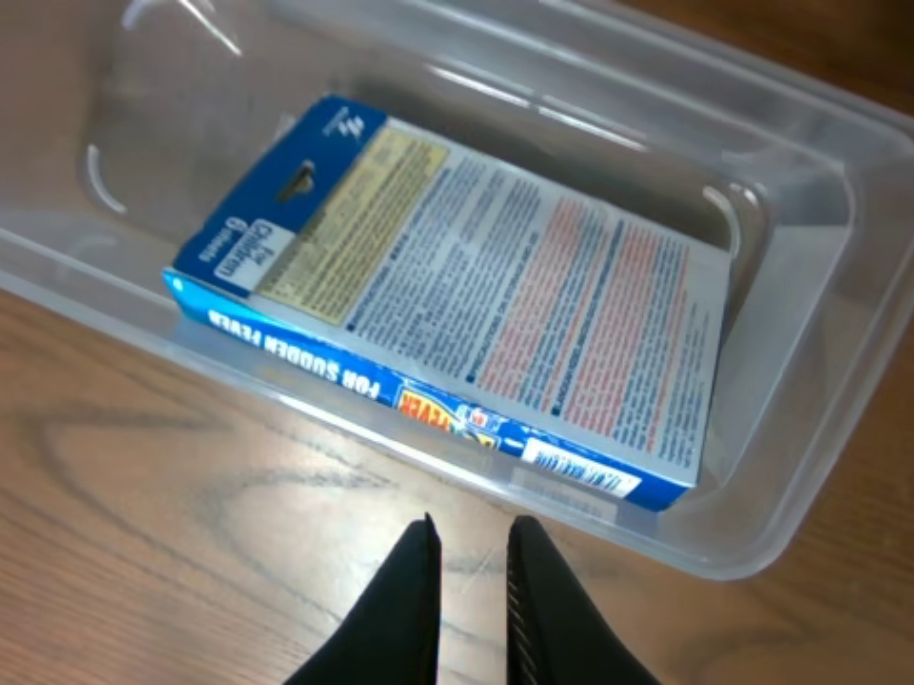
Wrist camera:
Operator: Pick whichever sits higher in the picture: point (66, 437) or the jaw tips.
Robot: point (66, 437)
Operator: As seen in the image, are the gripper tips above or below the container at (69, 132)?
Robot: below
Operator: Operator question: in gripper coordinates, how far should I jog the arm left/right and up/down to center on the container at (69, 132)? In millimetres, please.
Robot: 184 mm left / 42 mm up
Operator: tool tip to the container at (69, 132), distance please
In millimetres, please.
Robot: 289 mm
